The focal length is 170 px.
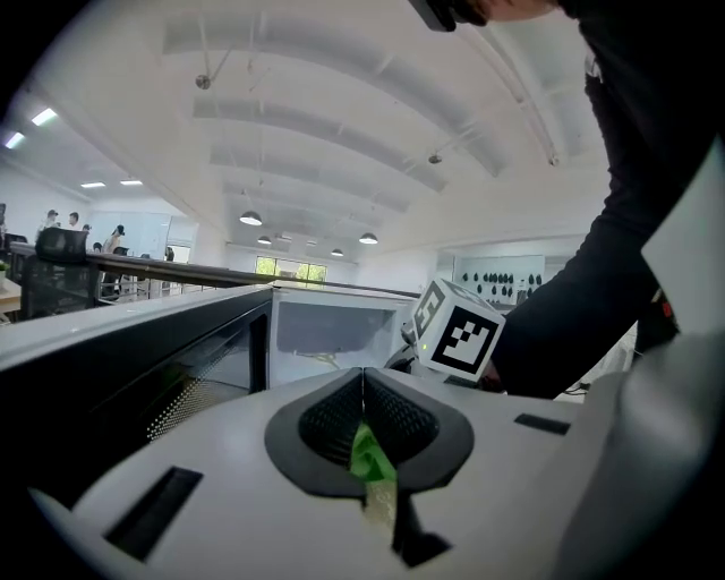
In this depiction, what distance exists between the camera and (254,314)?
0.656 ft

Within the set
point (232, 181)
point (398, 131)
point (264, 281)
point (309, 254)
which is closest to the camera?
point (264, 281)

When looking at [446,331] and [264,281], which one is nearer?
[446,331]

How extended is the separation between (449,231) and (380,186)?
71.47 inches

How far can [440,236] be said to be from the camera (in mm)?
3556

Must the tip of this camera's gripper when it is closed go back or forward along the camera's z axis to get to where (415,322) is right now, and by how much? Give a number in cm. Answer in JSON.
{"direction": "forward", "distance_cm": 7.5}

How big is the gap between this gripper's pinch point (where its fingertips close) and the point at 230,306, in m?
0.130

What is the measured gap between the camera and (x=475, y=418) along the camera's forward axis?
4.6 centimetres

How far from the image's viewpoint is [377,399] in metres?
0.088

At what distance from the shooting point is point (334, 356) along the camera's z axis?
0.512m

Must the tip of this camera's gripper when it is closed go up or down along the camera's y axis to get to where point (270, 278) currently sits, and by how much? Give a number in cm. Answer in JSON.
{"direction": "up", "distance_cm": 9.0}

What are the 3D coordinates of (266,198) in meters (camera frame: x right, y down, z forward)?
(-2.470, -2.306, 3.864)

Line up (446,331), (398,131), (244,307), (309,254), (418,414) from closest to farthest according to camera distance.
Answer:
(418,414)
(446,331)
(244,307)
(398,131)
(309,254)

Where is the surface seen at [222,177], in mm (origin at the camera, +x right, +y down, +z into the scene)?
(-3215, -2547, 2919)

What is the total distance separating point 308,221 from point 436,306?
548.8 cm

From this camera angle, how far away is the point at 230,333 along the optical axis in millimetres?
134

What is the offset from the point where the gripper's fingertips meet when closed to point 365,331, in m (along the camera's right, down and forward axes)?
(0.004, 0.094, 0.451)

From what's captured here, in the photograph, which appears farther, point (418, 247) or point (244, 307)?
point (418, 247)

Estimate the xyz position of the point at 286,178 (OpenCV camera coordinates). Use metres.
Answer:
(-1.683, -2.426, 3.278)

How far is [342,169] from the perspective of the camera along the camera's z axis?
10.236 feet

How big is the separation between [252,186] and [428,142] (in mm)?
3891

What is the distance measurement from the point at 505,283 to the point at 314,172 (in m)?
5.251

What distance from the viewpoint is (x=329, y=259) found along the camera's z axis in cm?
590.3

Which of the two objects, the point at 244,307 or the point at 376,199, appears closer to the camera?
the point at 244,307

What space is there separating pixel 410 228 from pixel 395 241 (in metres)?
0.588

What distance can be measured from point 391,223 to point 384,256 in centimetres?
101.1

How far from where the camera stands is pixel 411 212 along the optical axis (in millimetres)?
4234
